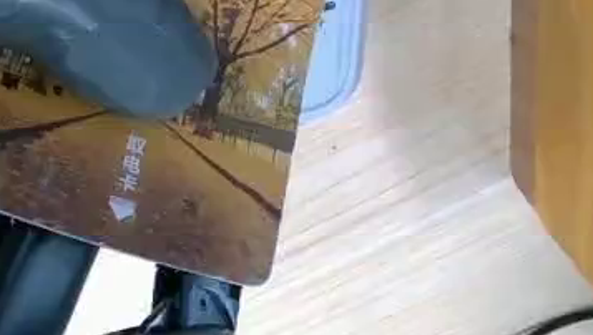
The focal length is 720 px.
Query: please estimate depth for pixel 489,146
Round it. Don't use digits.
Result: Twenty-three centimetres.
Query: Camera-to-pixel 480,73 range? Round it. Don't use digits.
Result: Twenty-one centimetres.
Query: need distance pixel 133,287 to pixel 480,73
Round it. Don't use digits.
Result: Twelve centimetres.
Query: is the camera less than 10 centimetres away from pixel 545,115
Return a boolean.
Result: False
